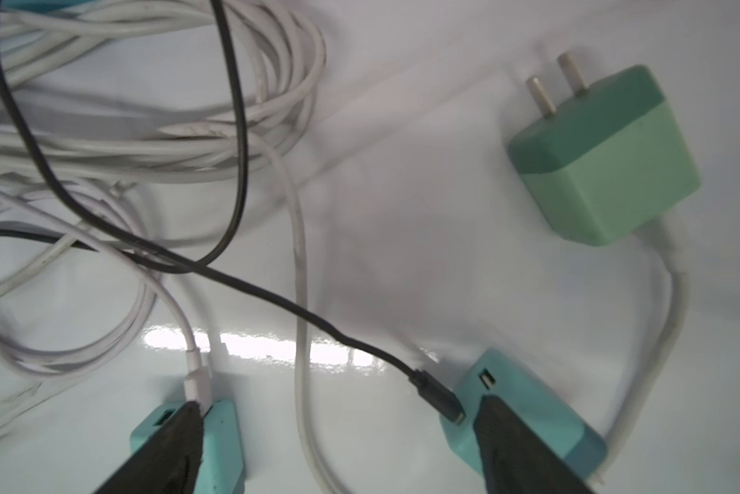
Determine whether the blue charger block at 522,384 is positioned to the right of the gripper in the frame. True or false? True.
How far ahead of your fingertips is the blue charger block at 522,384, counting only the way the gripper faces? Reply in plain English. Along where the gripper points, the separation between its tips and the blue charger block at 522,384 is 2.9 cm.
